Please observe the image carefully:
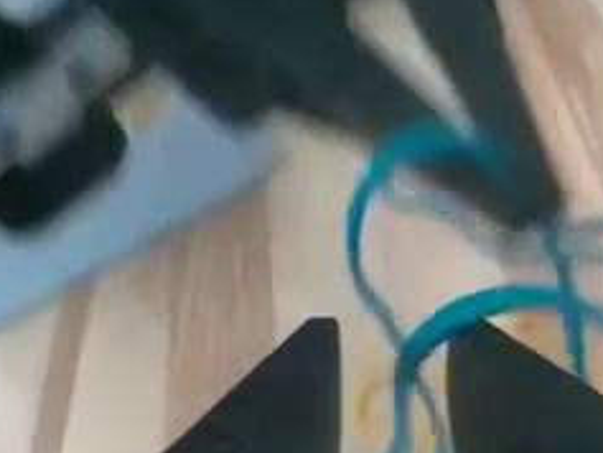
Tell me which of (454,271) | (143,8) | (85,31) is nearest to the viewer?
(143,8)

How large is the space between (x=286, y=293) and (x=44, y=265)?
11.6cm

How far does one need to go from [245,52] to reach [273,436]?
0.074 m

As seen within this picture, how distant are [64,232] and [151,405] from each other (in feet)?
0.300

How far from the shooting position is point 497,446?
84mm

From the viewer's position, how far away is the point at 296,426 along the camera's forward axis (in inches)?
2.91

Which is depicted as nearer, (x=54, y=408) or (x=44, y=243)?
(x=54, y=408)

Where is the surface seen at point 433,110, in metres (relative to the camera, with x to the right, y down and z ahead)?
(0.019, -0.016, 0.115)

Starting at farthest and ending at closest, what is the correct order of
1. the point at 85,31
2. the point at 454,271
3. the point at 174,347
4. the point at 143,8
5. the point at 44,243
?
the point at 44,243 → the point at 174,347 → the point at 454,271 → the point at 85,31 → the point at 143,8

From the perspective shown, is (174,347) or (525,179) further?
(174,347)

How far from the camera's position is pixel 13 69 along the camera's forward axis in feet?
0.531

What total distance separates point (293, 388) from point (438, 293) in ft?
0.727

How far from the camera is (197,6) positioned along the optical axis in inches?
5.11

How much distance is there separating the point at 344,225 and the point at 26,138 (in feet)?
0.625

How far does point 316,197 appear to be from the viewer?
1.182ft

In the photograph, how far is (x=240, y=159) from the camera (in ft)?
1.213

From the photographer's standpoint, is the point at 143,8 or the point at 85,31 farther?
the point at 85,31

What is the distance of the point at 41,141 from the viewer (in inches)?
6.92

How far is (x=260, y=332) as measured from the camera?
31.9 cm

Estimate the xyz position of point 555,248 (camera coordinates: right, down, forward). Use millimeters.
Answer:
(90, 8, 290)

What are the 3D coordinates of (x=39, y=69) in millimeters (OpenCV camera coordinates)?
(-51, -31, 162)

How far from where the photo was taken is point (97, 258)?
14.89 inches
